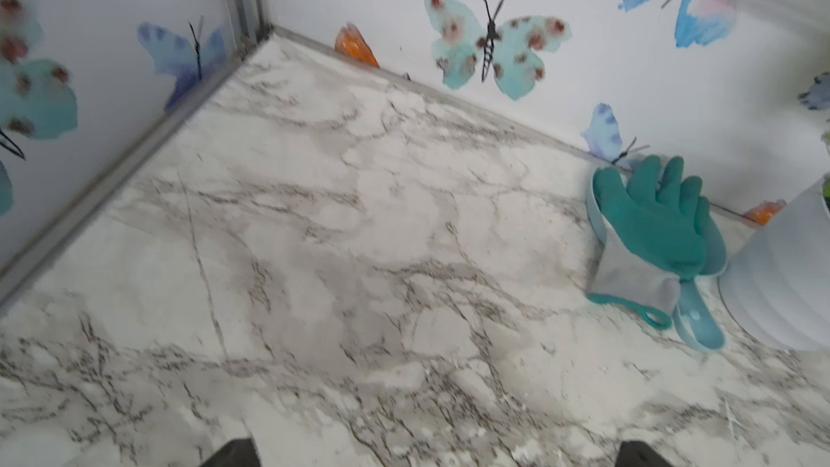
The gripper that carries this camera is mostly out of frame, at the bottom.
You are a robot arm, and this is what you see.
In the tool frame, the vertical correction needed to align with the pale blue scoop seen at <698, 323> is 97 mm down.
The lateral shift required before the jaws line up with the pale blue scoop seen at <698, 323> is 214 mm to the right.
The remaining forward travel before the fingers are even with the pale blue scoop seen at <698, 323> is 173 mm.
